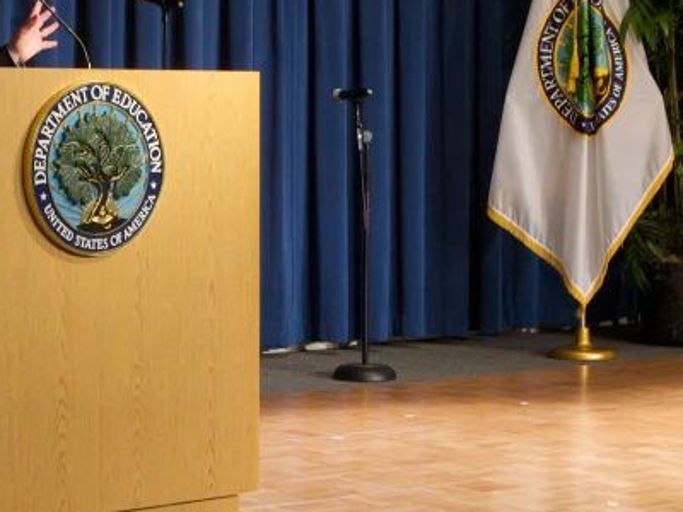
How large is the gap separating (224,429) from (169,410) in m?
0.12

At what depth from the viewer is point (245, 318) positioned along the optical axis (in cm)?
288

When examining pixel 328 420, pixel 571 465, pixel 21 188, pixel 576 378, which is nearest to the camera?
pixel 21 188

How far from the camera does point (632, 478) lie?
3760 mm

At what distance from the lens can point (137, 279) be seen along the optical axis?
2729mm

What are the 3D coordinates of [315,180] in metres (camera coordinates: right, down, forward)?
(-0.10, -0.30, 6.60)

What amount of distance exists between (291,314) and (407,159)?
85 centimetres

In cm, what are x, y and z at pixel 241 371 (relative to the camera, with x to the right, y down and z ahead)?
(-17, 20, 288)

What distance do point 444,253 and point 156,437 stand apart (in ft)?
14.1

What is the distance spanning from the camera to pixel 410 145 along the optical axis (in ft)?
22.4

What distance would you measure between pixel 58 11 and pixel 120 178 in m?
3.38

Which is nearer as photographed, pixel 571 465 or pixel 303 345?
pixel 571 465

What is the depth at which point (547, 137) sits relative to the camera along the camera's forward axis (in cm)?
661

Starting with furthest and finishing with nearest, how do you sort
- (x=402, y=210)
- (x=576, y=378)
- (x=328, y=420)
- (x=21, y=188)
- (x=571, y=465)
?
(x=402, y=210)
(x=576, y=378)
(x=328, y=420)
(x=571, y=465)
(x=21, y=188)

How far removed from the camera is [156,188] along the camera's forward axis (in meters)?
2.74

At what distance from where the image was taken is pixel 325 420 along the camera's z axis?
4.70 metres

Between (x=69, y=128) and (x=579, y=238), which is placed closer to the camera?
(x=69, y=128)

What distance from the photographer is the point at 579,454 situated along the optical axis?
4.10 meters

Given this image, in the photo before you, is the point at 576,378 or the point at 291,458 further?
the point at 576,378

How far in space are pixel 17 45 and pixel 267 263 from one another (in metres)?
3.28

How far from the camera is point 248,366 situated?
2.89 m

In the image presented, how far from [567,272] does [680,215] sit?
0.57 metres

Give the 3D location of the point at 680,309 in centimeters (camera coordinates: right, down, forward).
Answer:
(133, 21, 668)
